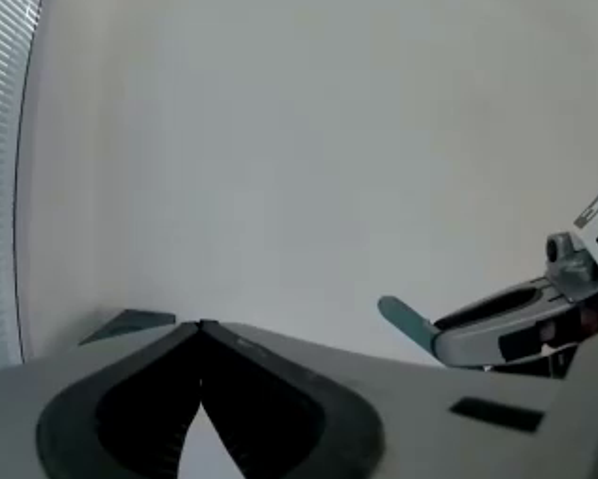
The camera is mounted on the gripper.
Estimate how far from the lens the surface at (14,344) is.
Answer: 33.6 cm.
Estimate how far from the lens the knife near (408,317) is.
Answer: 23.8 cm.
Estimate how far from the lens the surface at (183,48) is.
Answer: 57.5 cm.
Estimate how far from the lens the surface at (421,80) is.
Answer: 69.8 cm.
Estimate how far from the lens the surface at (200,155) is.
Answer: 61.8 cm.
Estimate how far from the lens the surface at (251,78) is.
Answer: 61.8 cm.
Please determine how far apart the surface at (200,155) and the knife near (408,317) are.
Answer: 55.4 cm.
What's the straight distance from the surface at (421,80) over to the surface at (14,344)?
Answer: 108.7 cm.
